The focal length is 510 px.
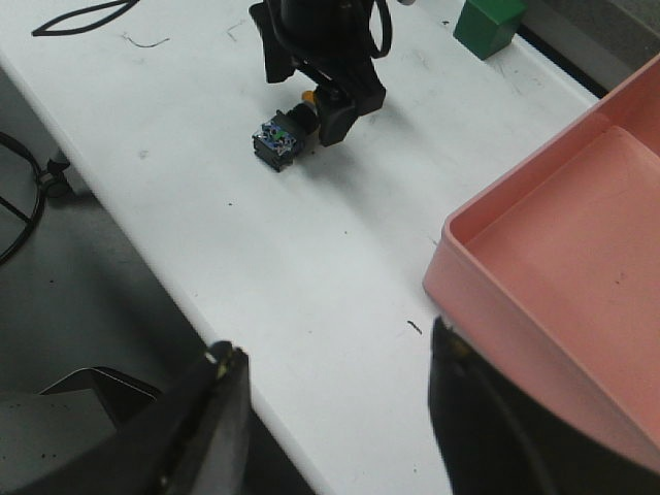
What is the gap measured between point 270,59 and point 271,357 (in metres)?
0.24

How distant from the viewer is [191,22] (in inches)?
21.52

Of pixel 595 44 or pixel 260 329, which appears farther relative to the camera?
pixel 595 44

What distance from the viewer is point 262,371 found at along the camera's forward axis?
389 millimetres

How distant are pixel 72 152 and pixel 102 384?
0.56 metres

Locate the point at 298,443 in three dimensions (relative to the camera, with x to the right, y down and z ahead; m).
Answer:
(-0.021, 0.151, 0.369)

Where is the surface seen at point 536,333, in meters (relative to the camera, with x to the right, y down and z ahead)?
(0.135, 0.063, 0.330)

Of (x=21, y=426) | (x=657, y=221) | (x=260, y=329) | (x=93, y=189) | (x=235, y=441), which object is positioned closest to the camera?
(x=235, y=441)

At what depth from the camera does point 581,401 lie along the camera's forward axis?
33.8cm

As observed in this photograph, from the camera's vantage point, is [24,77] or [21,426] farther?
[21,426]

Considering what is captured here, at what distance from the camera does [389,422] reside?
382mm

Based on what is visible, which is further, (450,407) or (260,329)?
(260,329)

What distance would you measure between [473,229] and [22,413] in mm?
604

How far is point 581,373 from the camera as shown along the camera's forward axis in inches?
12.50

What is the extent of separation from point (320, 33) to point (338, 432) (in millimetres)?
288

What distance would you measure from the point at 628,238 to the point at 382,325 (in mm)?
250

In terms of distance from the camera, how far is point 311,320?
412 mm

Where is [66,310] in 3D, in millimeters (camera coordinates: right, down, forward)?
(-564, 163, 1110)

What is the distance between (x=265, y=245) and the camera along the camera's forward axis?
0.44m

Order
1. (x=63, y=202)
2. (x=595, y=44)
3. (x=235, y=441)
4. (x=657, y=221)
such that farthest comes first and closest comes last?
(x=63, y=202), (x=595, y=44), (x=657, y=221), (x=235, y=441)

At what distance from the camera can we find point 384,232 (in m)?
0.46

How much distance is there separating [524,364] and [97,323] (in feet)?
3.21

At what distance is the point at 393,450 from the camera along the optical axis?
374 millimetres
